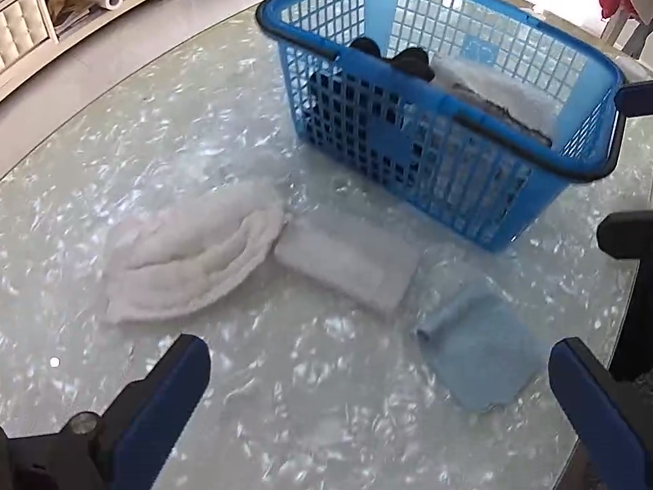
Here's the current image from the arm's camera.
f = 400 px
Left/right direction to push the blue plastic basket at (586, 173) to the folded pale towel at (352, 262): left.
Given the location of the fluffy white cloth at (193, 259), the move that brings the light blue cloth at (479, 346) there in camera terms is 19.1 centimetres to the left, 5.4 centimetres up and 1.3 centimetres forward.
Against the blue plastic basket at (586, 173), in depth from the camera, the folded pale towel at (352, 262) is farther.
Considering only the image's vertical axis, the way the folded pale towel at (352, 262) lies from the light blue cloth at (479, 346) is up.
The blue plastic basket at (586, 173) is the target; the vertical direction the folded pale towel at (352, 262) needs to travel in the image is up.
